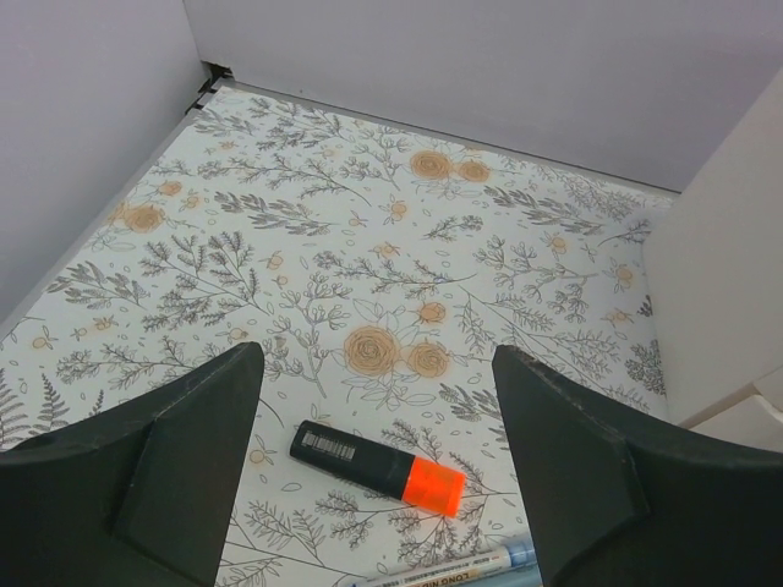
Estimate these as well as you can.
> Wider than 15 mm? I mean the orange cap. Format: JSON
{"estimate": true}
> Wider than 15 mm? I mean the orange-capped marker near (389, 471). Format: JSON
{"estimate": true}
> How long is the orange-capped marker near (389, 471), as best you can tell (millimeters)? Format: JSON
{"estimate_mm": 103}
> Give me the depth of the orange-capped marker near (389, 471). In millimeters, please. Format: JSON
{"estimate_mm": 281}
> What's the depth of the orange cap in this frame (millimeters)? Format: JSON
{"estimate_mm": 277}
